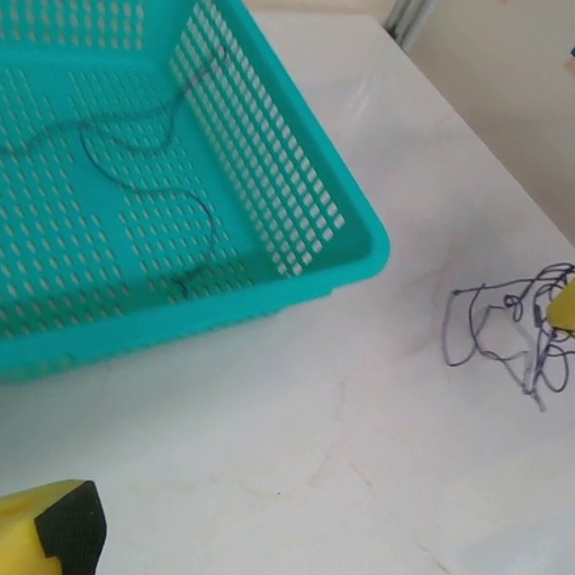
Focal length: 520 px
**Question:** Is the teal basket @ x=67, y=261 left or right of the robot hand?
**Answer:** Left, that's it.

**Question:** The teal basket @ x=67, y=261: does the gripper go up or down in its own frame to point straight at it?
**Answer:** Go down.

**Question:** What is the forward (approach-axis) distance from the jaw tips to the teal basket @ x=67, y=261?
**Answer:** 25.1 centimeters in the pointing direction.

